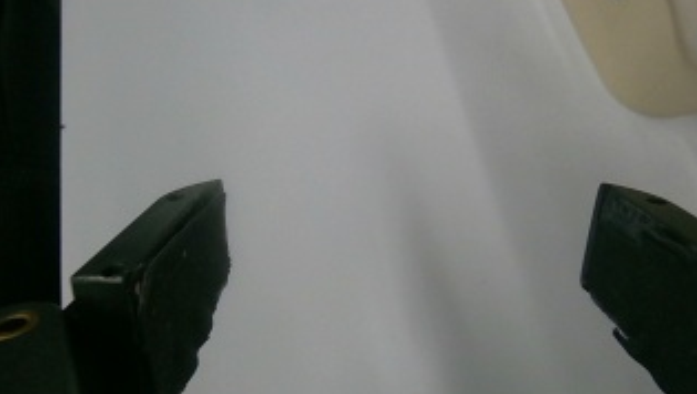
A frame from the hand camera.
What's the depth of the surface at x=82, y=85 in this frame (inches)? Approximately 10.6 inches.
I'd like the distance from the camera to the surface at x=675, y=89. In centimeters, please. Approximately 19.3 centimeters.
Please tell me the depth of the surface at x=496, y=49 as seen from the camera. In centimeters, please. Approximately 24.3 centimeters.
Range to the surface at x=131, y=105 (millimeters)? Approximately 261 millimeters.
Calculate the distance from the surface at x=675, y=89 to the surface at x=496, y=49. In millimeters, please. Approximately 83 millimeters.
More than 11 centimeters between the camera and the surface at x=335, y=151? Yes.
